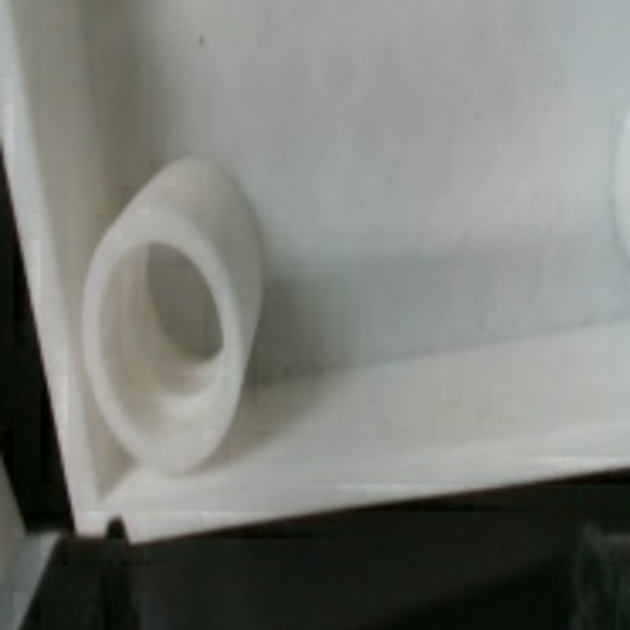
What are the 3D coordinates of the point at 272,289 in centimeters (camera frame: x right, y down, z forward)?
(-1.1, -0.4, 13.4)

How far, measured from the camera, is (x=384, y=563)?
0.150 metres

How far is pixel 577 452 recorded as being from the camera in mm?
106

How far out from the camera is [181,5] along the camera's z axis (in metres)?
0.120

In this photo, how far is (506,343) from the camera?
13.1 cm

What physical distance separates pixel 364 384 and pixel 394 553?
36 mm

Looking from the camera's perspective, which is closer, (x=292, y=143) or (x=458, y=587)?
(x=292, y=143)

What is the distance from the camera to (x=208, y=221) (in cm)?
10.6

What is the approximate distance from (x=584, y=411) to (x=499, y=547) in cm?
4.4

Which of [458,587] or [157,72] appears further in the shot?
[458,587]

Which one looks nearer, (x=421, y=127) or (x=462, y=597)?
(x=421, y=127)

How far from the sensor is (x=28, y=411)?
5.74 inches

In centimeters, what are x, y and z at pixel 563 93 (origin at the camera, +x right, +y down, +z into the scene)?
(5.6, -2.8, 11.9)

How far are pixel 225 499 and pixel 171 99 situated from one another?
0.054 m

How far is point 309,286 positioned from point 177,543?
58 mm

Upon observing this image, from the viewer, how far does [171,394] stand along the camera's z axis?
12.0cm

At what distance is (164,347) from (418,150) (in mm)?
66

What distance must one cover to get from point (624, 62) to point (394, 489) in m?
0.073

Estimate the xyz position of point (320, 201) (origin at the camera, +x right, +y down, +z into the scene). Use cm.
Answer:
(0.1, -1.5, 12.9)

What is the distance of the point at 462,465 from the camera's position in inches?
4.25

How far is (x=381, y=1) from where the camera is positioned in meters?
0.118
